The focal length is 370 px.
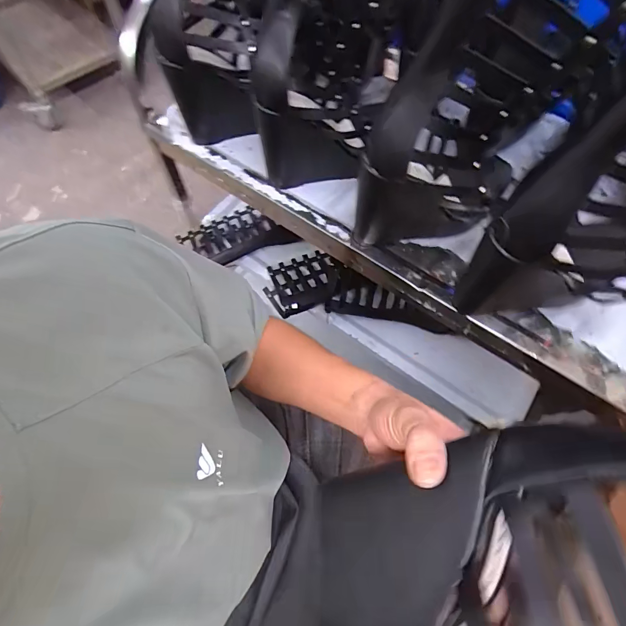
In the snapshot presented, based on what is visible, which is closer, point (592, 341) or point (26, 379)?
point (26, 379)

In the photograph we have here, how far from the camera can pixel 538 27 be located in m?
0.415

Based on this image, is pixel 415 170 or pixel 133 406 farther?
pixel 415 170

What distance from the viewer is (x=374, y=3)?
398mm

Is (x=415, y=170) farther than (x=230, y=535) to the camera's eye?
Yes

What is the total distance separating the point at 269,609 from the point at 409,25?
732mm

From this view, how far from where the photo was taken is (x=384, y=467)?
264mm

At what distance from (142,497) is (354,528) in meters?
0.143

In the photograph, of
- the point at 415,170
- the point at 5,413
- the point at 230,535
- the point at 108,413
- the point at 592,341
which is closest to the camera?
the point at 5,413

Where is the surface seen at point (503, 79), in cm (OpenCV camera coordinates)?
(16.6, -20.3, 32.6)

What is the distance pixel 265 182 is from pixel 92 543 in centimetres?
50.9

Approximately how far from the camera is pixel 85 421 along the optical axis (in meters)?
0.194

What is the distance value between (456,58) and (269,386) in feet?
1.145

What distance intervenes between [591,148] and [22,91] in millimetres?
2191

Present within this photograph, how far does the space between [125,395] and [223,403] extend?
0.370 feet

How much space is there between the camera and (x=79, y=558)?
0.626 feet

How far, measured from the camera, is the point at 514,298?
439mm

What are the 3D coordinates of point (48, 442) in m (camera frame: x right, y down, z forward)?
(-0.126, 0.062, 0.178)

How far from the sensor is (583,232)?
0.321 meters

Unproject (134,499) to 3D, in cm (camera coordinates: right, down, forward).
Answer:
(-10.2, 10.6, 21.4)

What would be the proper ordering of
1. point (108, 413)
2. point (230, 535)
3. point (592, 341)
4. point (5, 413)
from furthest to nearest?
point (592, 341), point (230, 535), point (108, 413), point (5, 413)

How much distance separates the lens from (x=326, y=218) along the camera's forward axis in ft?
1.816

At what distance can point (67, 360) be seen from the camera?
196 mm
